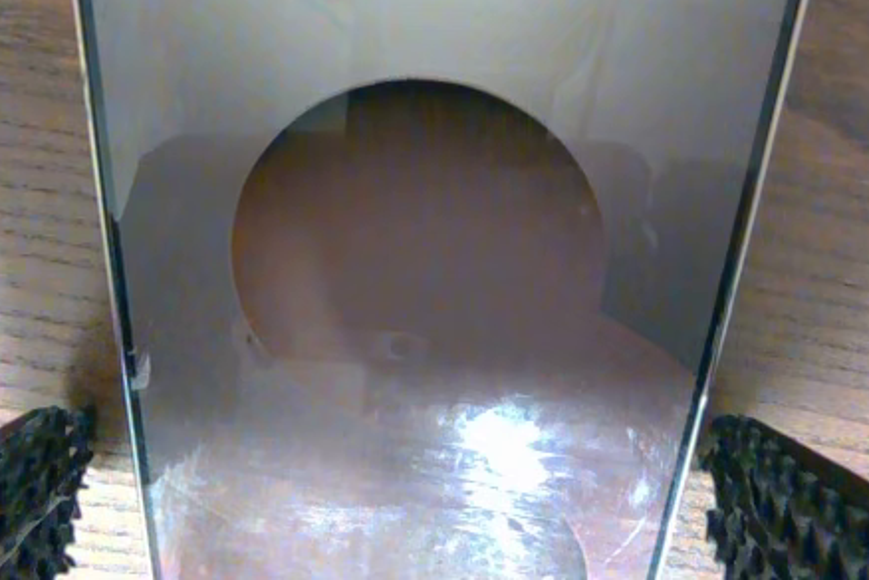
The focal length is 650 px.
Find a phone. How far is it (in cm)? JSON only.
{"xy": [439, 64], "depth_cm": 7.7}
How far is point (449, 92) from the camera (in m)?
0.078
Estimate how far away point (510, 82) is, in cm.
7.7
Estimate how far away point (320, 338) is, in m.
0.088
